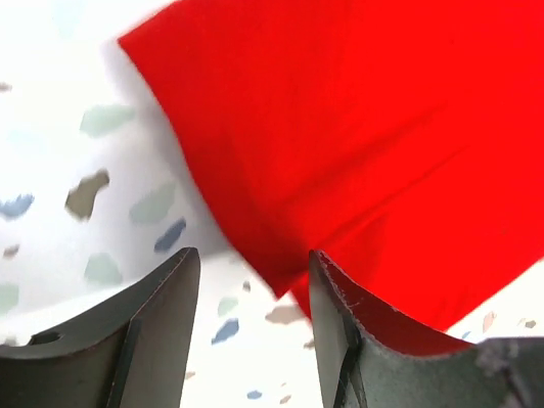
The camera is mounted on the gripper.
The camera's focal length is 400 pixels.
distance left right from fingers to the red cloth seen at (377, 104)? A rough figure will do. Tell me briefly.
Maybe 5 cm right.
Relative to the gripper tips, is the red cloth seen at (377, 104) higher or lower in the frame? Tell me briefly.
In the frame, the red cloth seen at (377, 104) appears higher than the gripper tips.
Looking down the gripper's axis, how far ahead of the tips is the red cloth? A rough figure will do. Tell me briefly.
5 cm more.
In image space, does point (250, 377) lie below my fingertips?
Yes.
